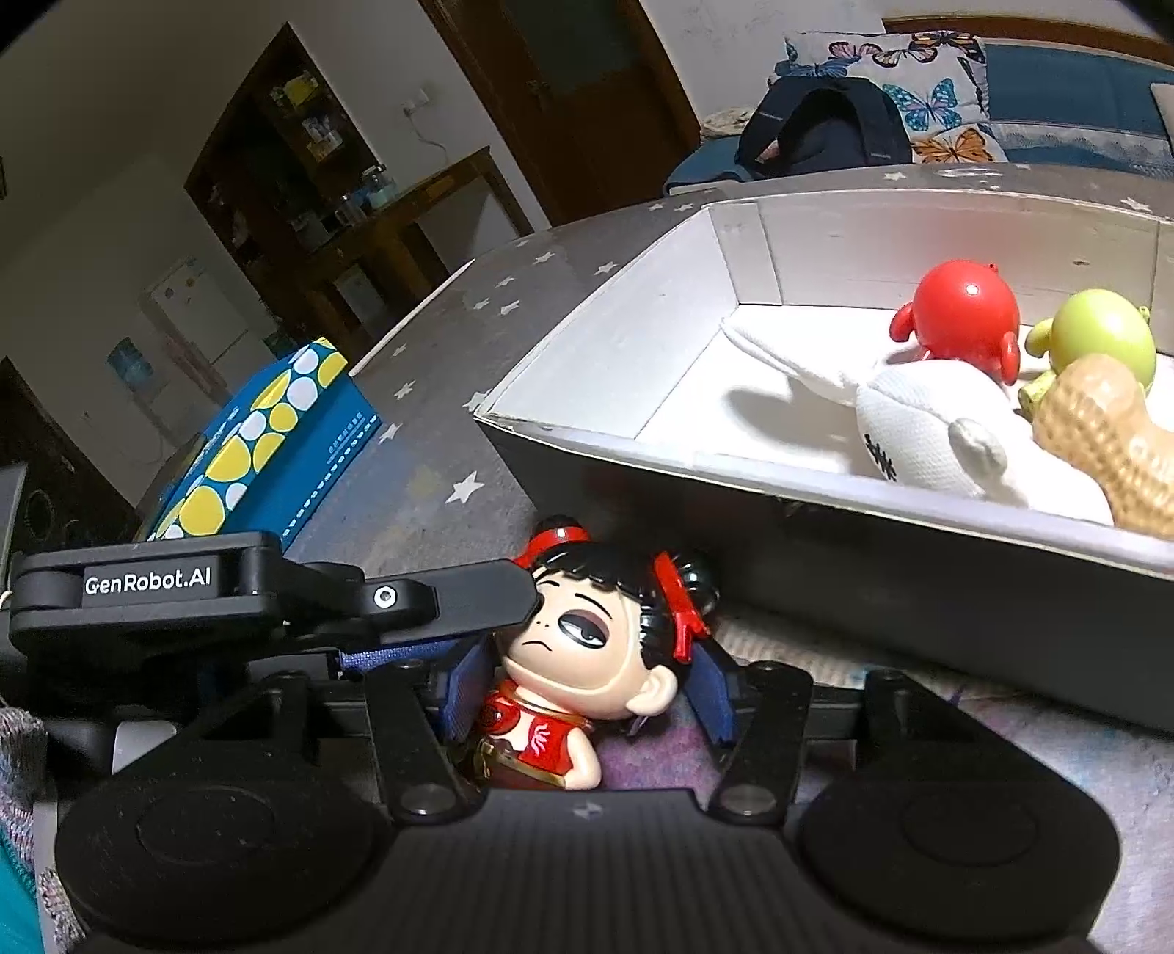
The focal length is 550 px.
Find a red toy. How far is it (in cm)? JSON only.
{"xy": [962, 309], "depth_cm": 16.3}
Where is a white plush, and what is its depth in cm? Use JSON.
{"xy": [924, 434], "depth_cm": 13.2}
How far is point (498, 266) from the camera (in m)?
0.64
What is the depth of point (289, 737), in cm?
6.5
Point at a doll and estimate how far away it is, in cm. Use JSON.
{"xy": [587, 638], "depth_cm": 12.9}
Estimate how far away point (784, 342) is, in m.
0.27
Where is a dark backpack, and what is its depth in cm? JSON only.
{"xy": [829, 132], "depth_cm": 91.9}
